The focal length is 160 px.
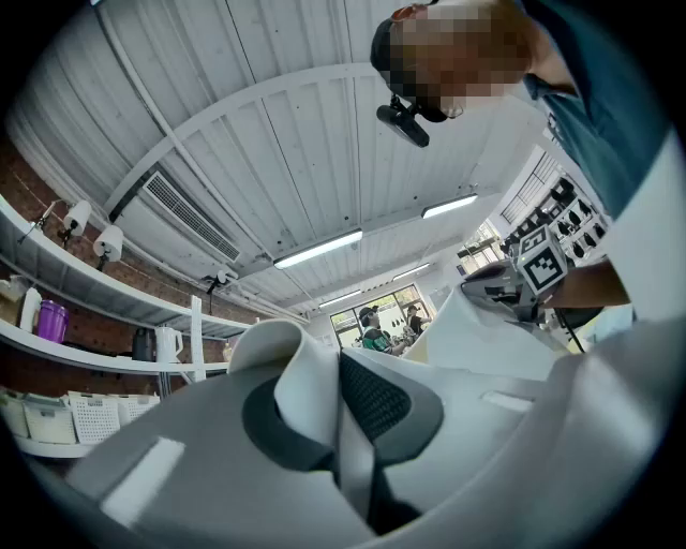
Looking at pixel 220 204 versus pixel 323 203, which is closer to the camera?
pixel 220 204

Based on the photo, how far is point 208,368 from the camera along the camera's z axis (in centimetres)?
94.3

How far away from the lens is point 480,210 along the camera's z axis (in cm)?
324.2

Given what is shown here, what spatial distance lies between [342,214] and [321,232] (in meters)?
0.40

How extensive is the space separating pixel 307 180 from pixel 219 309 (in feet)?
7.16

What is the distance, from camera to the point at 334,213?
2.07 m

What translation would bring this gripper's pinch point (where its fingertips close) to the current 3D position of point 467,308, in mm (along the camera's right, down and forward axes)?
(252, 16, 160)

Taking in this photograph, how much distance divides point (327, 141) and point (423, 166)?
4.426ft

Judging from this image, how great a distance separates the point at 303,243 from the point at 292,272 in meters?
0.86

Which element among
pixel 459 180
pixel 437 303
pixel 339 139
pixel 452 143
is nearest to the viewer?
pixel 339 139

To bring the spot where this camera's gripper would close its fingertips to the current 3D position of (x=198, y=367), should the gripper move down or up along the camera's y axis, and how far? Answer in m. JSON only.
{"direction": "down", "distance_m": 0.632}

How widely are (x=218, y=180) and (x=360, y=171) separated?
1.47 m

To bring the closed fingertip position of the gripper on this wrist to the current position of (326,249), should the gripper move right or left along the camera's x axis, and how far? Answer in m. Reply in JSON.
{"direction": "left", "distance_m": 0.160}

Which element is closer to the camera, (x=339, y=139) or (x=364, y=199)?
(x=339, y=139)

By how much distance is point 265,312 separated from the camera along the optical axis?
127.95 inches

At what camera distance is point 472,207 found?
118.22 inches

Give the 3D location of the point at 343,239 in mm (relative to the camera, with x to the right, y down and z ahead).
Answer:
(64, -429, 1974)

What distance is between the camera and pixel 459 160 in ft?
5.68

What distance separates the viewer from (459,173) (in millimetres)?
1960

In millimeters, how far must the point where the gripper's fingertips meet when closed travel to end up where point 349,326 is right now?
5425

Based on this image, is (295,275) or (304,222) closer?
(304,222)

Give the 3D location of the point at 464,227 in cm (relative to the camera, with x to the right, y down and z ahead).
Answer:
(359.9, -132.0, 381.7)

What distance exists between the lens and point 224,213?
1498 mm

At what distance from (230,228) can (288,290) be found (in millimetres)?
2118

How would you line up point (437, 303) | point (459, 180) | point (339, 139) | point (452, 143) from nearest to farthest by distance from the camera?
point (339, 139)
point (452, 143)
point (459, 180)
point (437, 303)

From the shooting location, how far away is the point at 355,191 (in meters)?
1.85

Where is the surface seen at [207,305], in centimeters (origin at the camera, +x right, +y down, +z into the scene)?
(-183.1, 43.5, 187.3)
